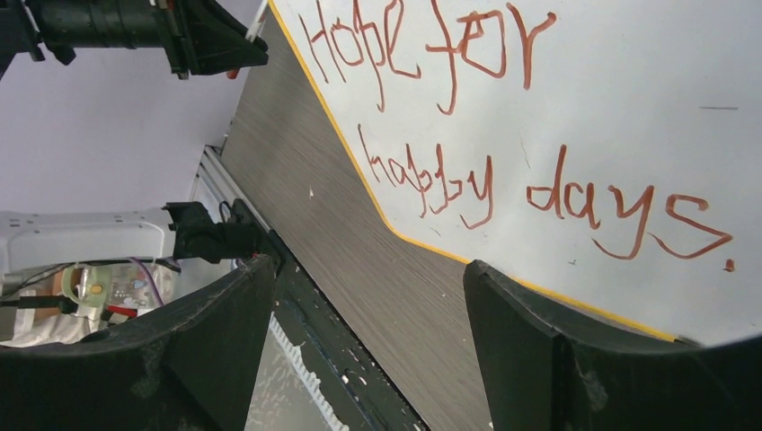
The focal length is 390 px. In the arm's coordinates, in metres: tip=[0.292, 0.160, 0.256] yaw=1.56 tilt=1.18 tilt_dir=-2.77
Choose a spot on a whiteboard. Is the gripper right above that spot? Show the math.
Whiteboard: at (548, 125)
Where the gripper would land: (546, 272)
Offset right in the picture ≈ 0.040 m
Offset up in the picture ≈ 0.075 m
Picture right, in the arm's axes = (cos(yaw), sin(yaw)) = (cos(1.56), sin(1.56)) = (0.011, 1.000)
Picture up, in the arm's axes = (-sin(yaw), cos(yaw)) = (-1.000, 0.011)
Move = offset right × picture right + offset up × picture up = 0.040 × (0.011, 1.000) + 0.075 × (-1.000, 0.011) = (-0.075, 0.041) m
New position = tip + move = (0.292, 0.160) + (-0.075, 0.041) = (0.217, 0.201) m
Length of the move = √((-0.075)² + 0.041²) = 0.085 m
Lined up (within 0.02 m)? 0.085 ≥ 0.02, so no
